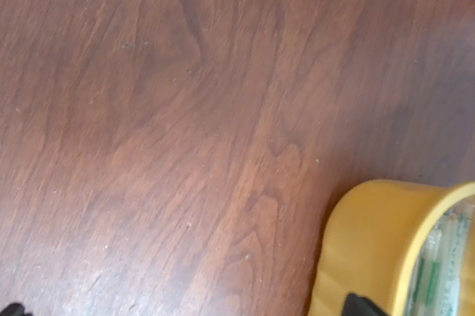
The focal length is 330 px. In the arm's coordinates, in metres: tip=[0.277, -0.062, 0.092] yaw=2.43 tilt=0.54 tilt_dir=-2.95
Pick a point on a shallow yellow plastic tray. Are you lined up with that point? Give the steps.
Shallow yellow plastic tray: pixel (382, 220)
Where the gripper would land: (138, 215)
Error right in the image ~ 0.119 m
Error up in the image ~ -0.003 m
Image right, in the arm's axes = (cos(yaw), sin(yaw)) = (cos(2.43), sin(2.43)) = (-0.757, 0.653)
Image up, in the arm's axes = (-sin(yaw), cos(yaw)) = (-0.653, -0.757)
Move = error right * image right + error up * image up = 0.119 * (-0.757, 0.653) + (-0.003) * (-0.653, -0.757) = (-0.088, 0.080) m
Goal = tip + move = (0.277, -0.062) + (-0.088, 0.080) = (0.189, 0.018) m
Length of the move = sqrt((-0.088)**2 + 0.080**2) = 0.119 m
Lined up (within 0.02 m)? 0.119 >= 0.02, so no
